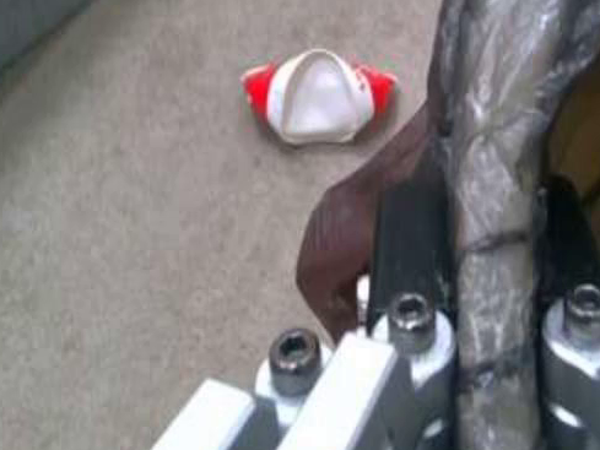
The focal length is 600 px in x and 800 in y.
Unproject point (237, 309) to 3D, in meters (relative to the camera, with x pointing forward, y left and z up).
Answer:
(0.527, 0.049, -0.052)

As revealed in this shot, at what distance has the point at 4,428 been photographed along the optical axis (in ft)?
1.614

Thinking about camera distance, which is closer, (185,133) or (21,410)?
(21,410)

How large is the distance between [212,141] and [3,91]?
22.6cm

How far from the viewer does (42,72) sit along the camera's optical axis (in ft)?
2.276

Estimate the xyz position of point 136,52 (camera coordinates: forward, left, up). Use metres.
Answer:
(0.708, 0.178, 0.146)

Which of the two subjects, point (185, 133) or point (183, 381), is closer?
point (183, 381)

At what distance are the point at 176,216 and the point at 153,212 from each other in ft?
0.069

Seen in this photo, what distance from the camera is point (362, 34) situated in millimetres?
710

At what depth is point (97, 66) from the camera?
2.286 feet

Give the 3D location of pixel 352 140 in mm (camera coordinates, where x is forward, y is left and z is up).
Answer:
(615, -55, 64)

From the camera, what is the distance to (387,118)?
24.88 inches

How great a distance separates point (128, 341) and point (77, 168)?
166 millimetres

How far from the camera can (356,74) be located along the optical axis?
22.75 inches

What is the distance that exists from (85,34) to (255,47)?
7.54 inches

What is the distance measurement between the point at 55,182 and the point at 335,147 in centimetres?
26.1

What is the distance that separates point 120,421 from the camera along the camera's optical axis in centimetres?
48.7

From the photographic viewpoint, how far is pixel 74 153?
629mm

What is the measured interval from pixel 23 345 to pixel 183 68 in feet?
0.892

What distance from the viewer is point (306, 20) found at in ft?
2.393
